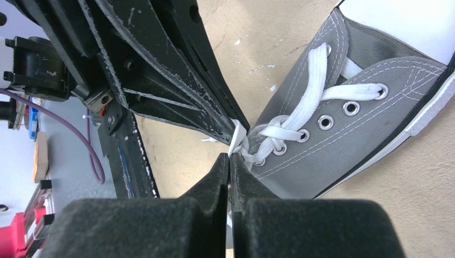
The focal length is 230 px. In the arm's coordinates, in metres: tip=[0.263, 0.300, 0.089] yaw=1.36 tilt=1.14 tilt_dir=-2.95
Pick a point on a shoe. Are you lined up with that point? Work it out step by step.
Shoe: at (367, 88)
Spot straight below the gripper: (287, 156)
Error right in the image: about 0.075 m
Error up in the image: about 0.037 m
Image right, in the arm's axes = (cos(yaw), sin(yaw)) = (cos(1.36), sin(1.36)) = (0.209, 0.978)
Image up, in the arm's axes = (-sin(yaw), cos(yaw)) = (-0.978, 0.209)
Move = error right * image right + error up * image up = 0.075 * (0.209, 0.978) + 0.037 * (-0.978, 0.209) = (-0.021, 0.081) m
Goal = tip + move = (0.263, 0.300) + (-0.021, 0.081) = (0.242, 0.381) m
Length of the move = sqrt((-0.021)^2 + 0.081^2) = 0.084 m
Lined up (within 0.02 m)? 0.084 >= 0.02, so no
